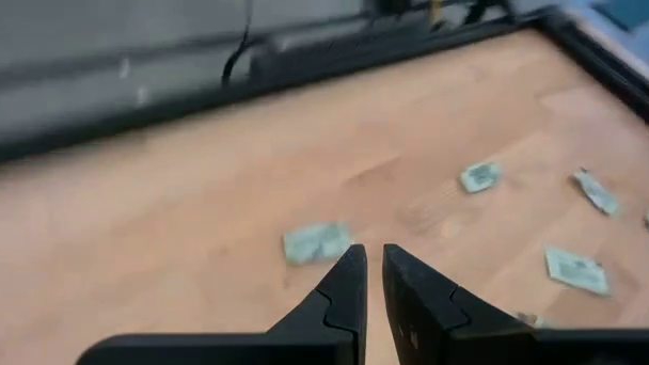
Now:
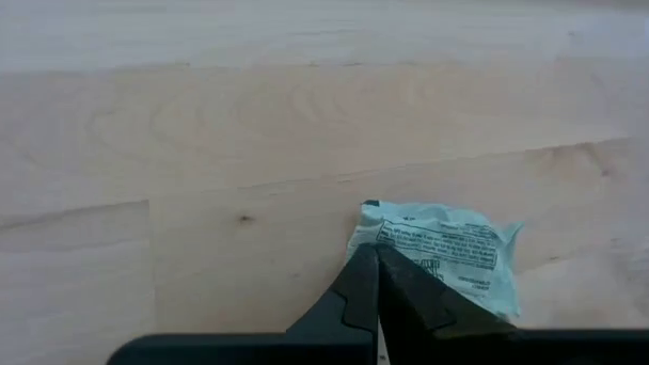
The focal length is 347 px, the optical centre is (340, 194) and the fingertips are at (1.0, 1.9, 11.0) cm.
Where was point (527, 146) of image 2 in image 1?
[343, 178]
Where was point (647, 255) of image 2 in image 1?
[412, 210]
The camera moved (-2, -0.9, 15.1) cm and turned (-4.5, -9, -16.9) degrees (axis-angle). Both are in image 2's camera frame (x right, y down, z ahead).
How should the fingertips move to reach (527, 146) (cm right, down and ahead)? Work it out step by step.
Same point in image 1: (343, 178)
Lens distortion: small
With the camera's turn undone = (343, 178) rotated by (4.5, 9, 16.9) degrees = (406, 160)
Parallax in x = 406 - 527 = -121 px
Pixels from centre = 406 - 340 = 66 px
Depth = (focal length × move right - pixels from centre × move ahead) / parallax = (347 × (-2) - 66 × 15.1) / (-121) = (-694 - 996.6) / (-121) = -1690.6 / (-121) = 14.0 cm
Right of the camera = (x - centre x) × depth / focal length = (527 - 340) × 14.0 / 347 = 7.5 cm
Down from the camera = (y - centre y) × depth / focal length = (146 - 194) × 14.0 / 347 = -1.9 cm
From the fingertips = (right, down, depth) - fingertips = (7.5, -1.9, 14.0) - (1.0, 1.9, 11.0) = (6.5, -3.8, 3.0) cm
Between the fingers? no
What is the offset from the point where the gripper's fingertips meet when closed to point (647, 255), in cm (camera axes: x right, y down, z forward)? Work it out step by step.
Same point in image 1: (412, 210)
Lens distortion: small
With the camera's turn undone = (412, 210) rotated by (4.5, 9, 16.9) degrees = (466, 213)
Parallax in x = 466 - 647 = -181 px
Pixels from centre = 466 - 340 = 126 px
Depth = (focal length × move right - pixels from centre × move ahead) / parallax = (347 × (-2) - 126 × 15.1) / (-181) = (-694 - 1902.6) / (-181) = -2596.6 / (-181) = 14.3 cm
Right of the camera = (x - centre x) × depth / focal length = (647 - 340) × 14.3 / 347 = 12.7 cm
Down from the camera = (y - centre y) × depth / focal length = (255 - 194) × 14.3 / 347 = 2.5 cm
From the fingertips = (right, down, depth) - fingertips = (12.7, 2.5, 14.3) - (1.0, 1.9, 11.0) = (11.7, 0.6, 3.3) cm
Between the fingers? no
